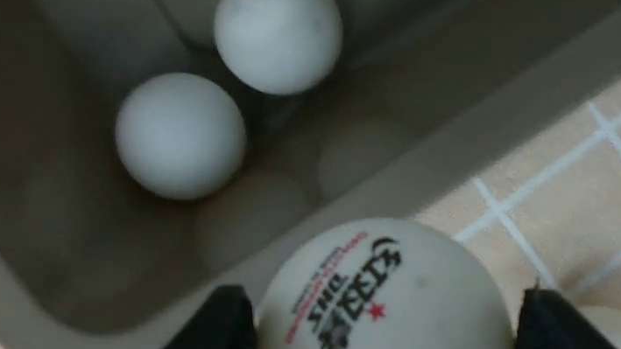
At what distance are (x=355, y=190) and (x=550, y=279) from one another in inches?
4.69

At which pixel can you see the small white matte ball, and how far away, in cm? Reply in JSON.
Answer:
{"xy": [384, 344], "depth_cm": 10.2}

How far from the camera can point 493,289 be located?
114 millimetres

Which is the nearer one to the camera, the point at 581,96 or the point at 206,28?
the point at 581,96

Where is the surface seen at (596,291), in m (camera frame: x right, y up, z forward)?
(0.102, -0.042, 0.276)

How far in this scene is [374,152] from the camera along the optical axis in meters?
0.20

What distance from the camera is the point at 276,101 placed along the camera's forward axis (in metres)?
0.27

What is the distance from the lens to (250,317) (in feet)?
0.35

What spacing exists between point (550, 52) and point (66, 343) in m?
0.14

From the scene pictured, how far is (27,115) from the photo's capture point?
0.765ft

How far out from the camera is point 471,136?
0.612 feet

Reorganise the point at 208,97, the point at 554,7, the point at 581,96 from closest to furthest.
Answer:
1. the point at 581,96
2. the point at 554,7
3. the point at 208,97

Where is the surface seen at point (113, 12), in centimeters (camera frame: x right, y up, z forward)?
(-6.7, 5.5, 27.5)

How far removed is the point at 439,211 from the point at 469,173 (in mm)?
89

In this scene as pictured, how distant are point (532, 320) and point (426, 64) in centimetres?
14.6

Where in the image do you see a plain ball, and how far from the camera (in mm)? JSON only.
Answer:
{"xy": [179, 134], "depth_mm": 242}

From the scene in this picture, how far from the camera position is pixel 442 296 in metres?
0.11

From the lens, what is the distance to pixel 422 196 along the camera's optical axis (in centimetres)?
18.9

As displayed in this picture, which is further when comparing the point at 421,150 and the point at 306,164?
the point at 306,164
